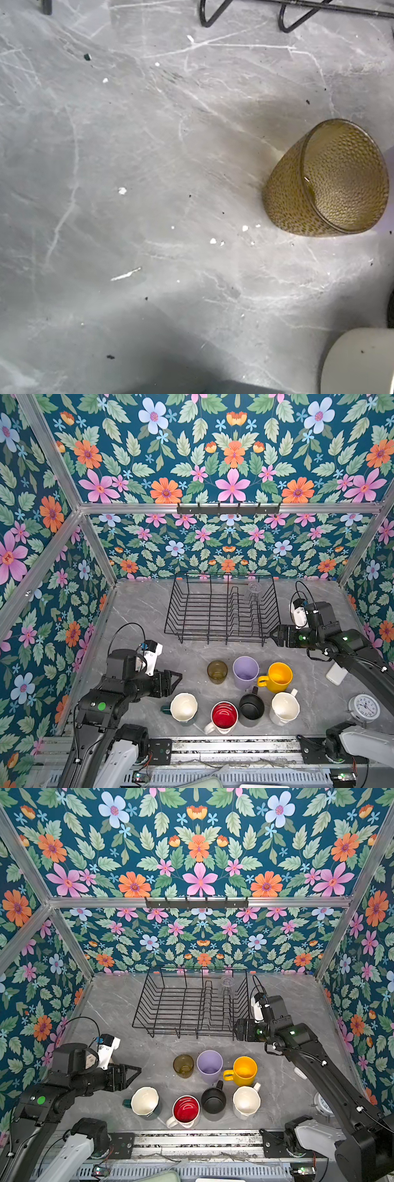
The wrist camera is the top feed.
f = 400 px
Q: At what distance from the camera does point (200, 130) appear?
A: 31 cm from the camera.
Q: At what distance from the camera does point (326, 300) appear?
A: 31 cm from the camera.
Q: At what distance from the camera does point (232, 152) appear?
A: 31 cm from the camera.
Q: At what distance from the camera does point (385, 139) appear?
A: 36 cm from the camera.
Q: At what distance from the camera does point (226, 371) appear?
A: 28 cm from the camera.
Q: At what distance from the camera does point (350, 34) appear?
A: 38 cm from the camera.
